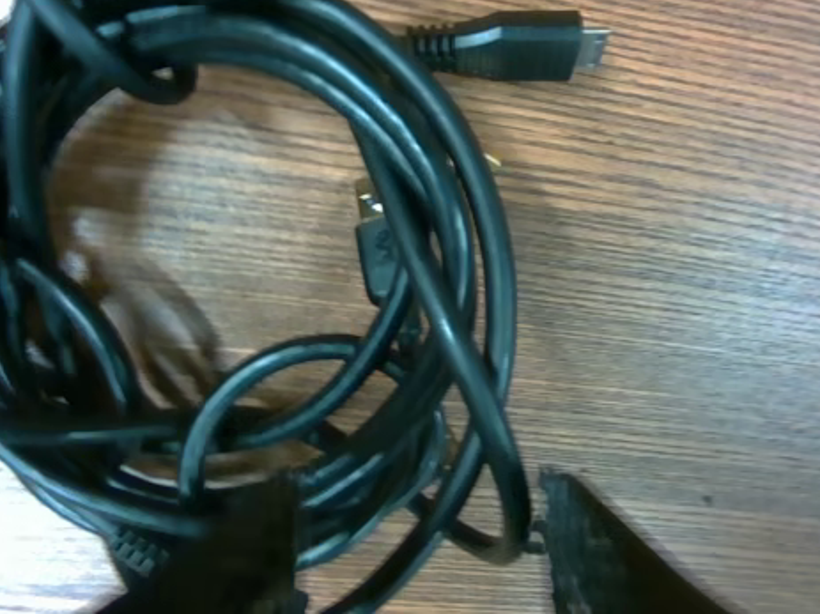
Operator: What distance lies between the small plug seen at 525,45 and the tips of the gripper?
Robot: The gap is 3.9 in.
